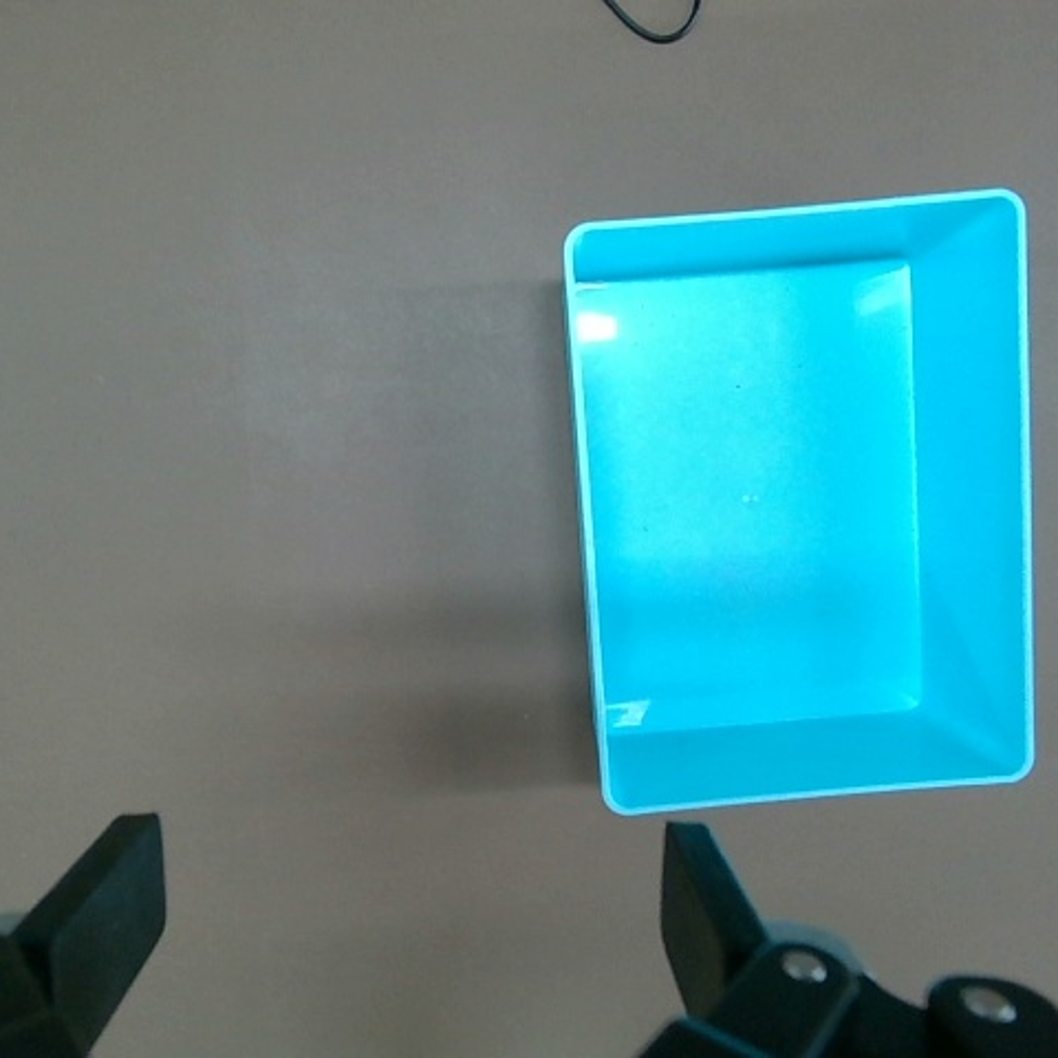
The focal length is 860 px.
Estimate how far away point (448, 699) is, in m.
0.565
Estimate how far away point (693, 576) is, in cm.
55.9
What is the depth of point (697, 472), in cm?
55.2
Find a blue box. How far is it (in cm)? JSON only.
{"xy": [803, 386], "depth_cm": 54.6}
